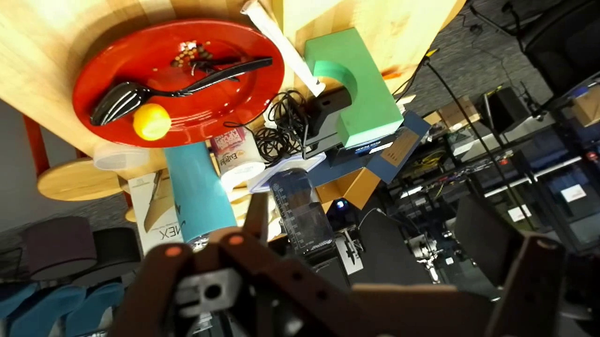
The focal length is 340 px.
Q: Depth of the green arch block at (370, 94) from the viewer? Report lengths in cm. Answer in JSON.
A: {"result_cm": 44.5}
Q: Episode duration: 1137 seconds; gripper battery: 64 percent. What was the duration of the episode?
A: The episode lasted 1137 seconds.
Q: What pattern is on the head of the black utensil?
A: Parallel slots or stripes
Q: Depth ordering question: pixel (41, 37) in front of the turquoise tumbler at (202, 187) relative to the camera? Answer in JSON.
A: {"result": true}
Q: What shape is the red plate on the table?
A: Oval
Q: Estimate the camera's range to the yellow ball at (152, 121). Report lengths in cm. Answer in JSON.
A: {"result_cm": 42.7}
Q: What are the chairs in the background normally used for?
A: They are used for sitting on.
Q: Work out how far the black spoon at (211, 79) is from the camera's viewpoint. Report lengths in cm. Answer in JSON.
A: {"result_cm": 41.6}
